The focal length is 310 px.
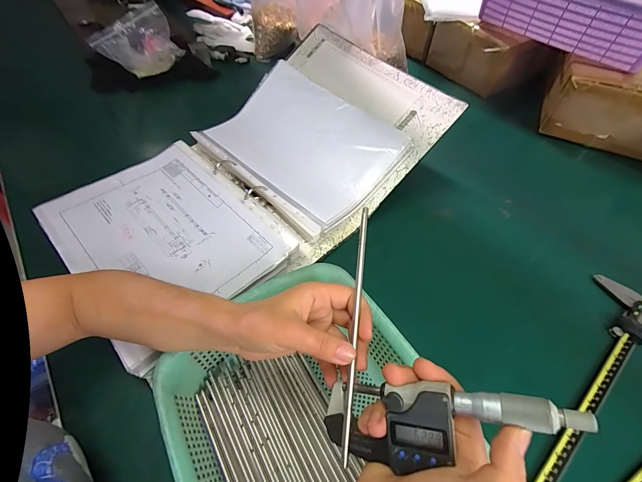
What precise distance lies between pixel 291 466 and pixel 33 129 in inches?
34.67

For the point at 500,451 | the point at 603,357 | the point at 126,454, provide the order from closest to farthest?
the point at 500,451, the point at 126,454, the point at 603,357

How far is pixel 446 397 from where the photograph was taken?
18.9 centimetres

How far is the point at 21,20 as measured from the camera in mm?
932

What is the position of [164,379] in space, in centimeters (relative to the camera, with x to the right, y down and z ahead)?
(-14.2, 12.6, 28.4)

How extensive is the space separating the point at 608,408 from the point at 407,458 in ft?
1.030

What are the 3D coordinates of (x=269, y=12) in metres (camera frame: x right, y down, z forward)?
(-0.131, -0.584, 0.801)

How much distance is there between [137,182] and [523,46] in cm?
84.6

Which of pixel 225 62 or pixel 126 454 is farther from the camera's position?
pixel 225 62

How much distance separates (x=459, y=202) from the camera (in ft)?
1.760

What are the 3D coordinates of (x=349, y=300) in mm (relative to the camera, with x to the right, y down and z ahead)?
(23, 49, 259)

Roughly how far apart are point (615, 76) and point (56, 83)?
115.6 cm

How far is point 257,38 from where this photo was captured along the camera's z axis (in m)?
0.806

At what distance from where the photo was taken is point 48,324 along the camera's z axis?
0.296m

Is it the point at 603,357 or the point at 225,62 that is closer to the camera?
the point at 603,357

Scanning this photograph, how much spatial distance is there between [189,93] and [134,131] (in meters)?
0.161

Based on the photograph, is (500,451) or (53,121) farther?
(53,121)

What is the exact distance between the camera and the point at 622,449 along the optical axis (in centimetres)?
32.6

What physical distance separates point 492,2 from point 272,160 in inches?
22.82

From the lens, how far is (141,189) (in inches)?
19.20

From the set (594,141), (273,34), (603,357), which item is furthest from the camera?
(273,34)

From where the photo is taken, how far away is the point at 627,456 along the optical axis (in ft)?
1.052

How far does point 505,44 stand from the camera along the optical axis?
2.219 feet
